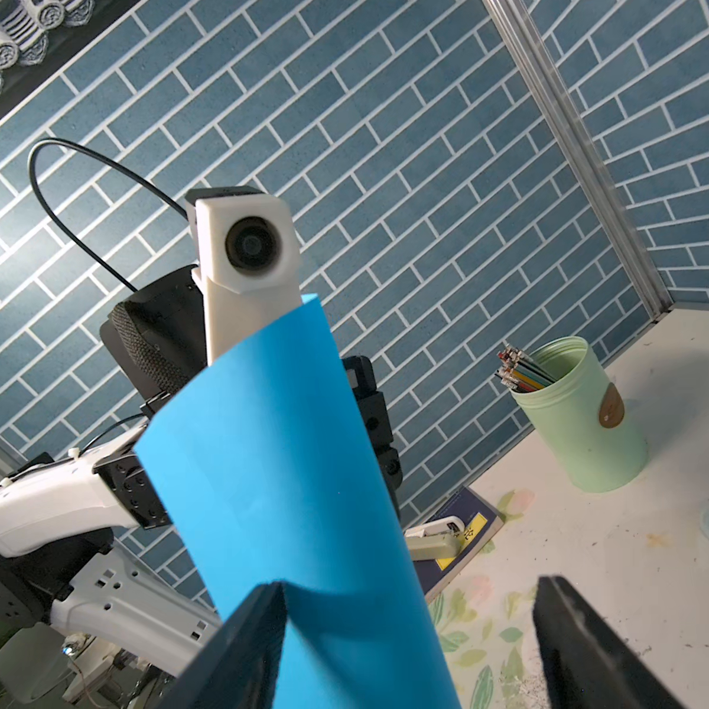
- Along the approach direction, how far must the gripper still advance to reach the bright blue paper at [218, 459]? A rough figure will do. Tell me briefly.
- About 1 cm along the axis.
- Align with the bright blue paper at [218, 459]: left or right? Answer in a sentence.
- I'd say left.
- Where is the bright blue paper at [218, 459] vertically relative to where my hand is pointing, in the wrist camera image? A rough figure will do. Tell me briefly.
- A correction of 3 cm up.
